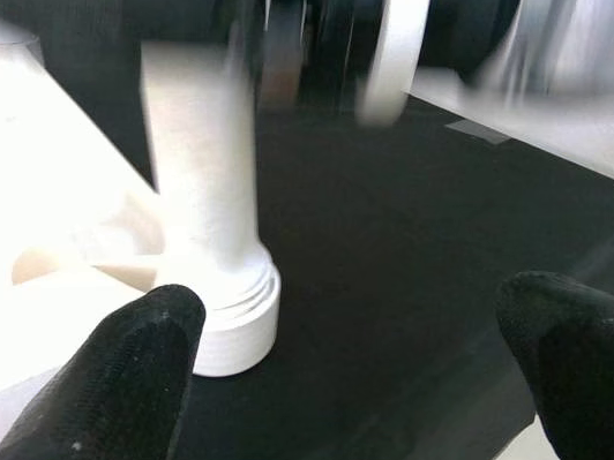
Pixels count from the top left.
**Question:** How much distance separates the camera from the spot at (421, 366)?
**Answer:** 241 millimeters

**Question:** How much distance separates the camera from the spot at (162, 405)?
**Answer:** 76 millimeters

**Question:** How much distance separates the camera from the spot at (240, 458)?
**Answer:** 196 millimeters

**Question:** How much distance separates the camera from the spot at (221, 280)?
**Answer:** 206 millimeters

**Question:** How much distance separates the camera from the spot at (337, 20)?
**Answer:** 122 millimeters

